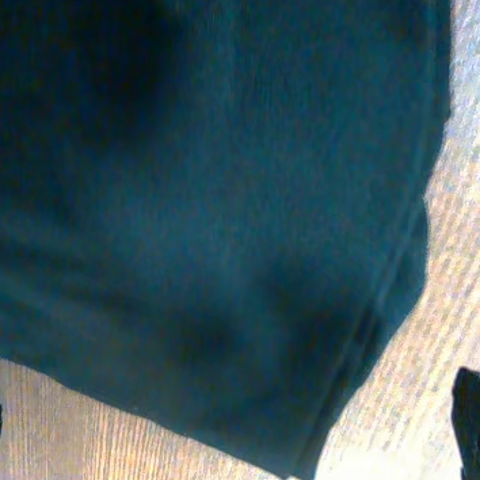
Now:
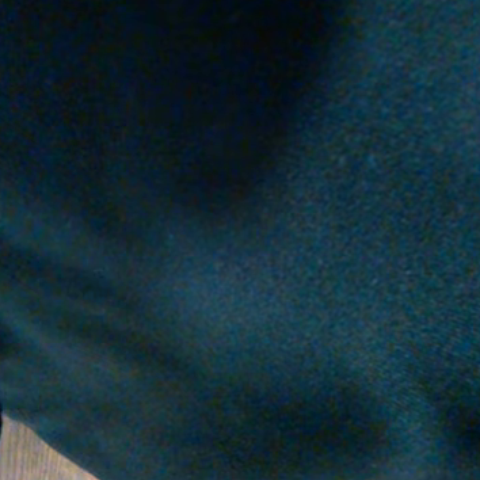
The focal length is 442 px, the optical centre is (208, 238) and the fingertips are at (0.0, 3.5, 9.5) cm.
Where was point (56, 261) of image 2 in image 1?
[46, 250]
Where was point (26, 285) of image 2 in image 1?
[32, 272]
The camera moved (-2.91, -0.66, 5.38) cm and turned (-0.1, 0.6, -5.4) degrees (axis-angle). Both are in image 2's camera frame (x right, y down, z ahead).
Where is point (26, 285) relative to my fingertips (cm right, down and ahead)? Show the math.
In image 1: (32, 272)
Lens distortion: small
With the camera's turn undone = (32, 272) rotated by (0.1, -0.6, 5.4) degrees = (24, 254)
Shift in y = 254 - 285 = -31 px
Pixels from centre = 254 - 238 = 16 px
Depth = (focal length × move down - pixels from centre × move ahead) / shift = (442 × (-0.66) - 16 × 5.38) / (-31) = (-291.72 - 86.08) / (-31) = -377.8 / (-31) = 12.2 cm
Right of the camera = (x - centre x) × depth / focal length = (26 - 208) × 12.2 / 442 = -5.0 cm
Down from the camera = (y - centre y) × depth / focal length = (285 - 238) × 12.2 / 442 = 1.3 cm
Offset = (right, down, depth) - fingertips = (-5.0, 1.3, 12.2) - (0.0, 3.5, 9.5) = (-5.0, -2.2, 2.7) cm
Between the fingers? no
